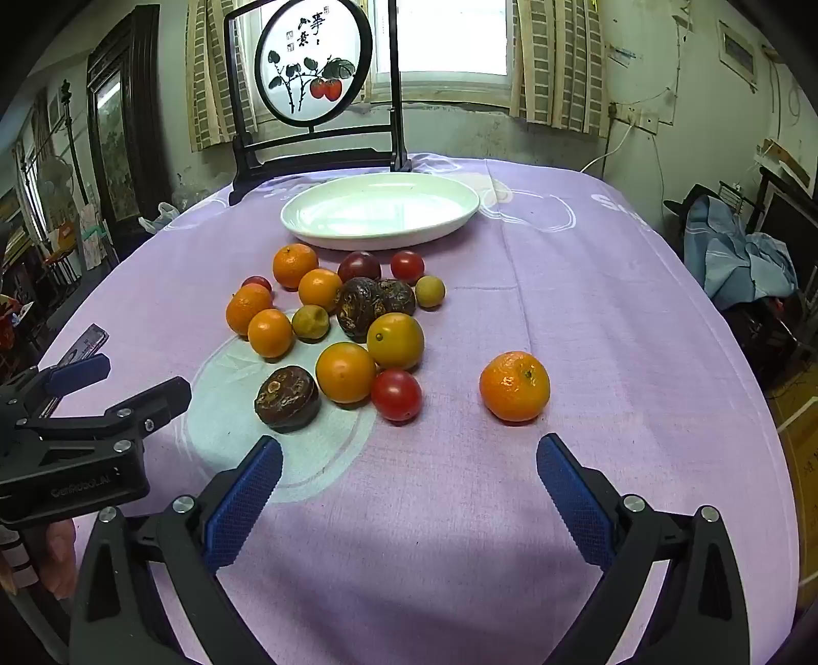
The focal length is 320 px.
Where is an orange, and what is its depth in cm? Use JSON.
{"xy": [515, 386], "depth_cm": 17.0}
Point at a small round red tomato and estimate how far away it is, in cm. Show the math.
Pixel: (396, 391)
Edge pixels: (396, 369), (396, 421)
Size in the image = 421 − 369 = 52 px
True size ≈ 3.0 cm
Depth = focal length × true size / size in the image = 320 × 3.0 / 52 = 18.5 cm
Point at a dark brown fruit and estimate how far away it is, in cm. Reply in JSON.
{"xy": [288, 400], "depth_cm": 17.4}
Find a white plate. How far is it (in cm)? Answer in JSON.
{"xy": [373, 211], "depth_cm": 40.2}
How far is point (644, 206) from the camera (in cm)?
92.4
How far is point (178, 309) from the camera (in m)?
0.280
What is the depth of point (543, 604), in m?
0.105
